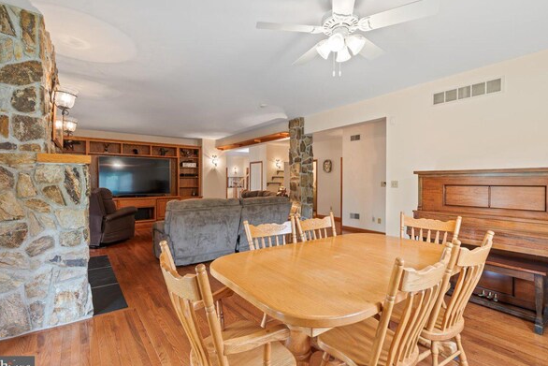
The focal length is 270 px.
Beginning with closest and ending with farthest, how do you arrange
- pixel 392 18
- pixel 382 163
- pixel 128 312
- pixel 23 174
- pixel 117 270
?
pixel 392 18 → pixel 23 174 → pixel 128 312 → pixel 117 270 → pixel 382 163

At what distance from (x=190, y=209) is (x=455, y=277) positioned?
3.36 metres

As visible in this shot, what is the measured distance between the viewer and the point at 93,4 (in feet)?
6.44

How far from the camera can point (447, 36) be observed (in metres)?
2.49

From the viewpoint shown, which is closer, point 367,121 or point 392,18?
point 392,18

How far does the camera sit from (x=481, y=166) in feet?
10.6

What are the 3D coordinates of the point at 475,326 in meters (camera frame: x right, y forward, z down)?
(1.71, 2.38, 1.21)

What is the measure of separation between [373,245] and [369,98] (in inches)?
119

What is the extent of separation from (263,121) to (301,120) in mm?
904

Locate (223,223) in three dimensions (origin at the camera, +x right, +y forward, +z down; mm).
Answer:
(-737, 3997, 586)

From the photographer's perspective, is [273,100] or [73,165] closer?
[73,165]

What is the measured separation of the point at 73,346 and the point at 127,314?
50cm

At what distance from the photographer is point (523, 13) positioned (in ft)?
7.03

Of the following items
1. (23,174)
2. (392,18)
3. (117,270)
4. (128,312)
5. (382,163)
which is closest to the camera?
(392,18)

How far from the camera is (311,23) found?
2.25m

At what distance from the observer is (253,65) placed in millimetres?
3076

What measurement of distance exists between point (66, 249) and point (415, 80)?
167 inches

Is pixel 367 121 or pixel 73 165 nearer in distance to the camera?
pixel 73 165

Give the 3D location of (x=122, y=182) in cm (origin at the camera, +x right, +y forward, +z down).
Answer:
(-393, 698, -3)

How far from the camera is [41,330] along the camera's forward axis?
2.19m

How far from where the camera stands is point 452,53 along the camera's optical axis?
2.82 meters

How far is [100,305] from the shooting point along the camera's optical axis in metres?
2.63

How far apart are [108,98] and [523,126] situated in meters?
5.54
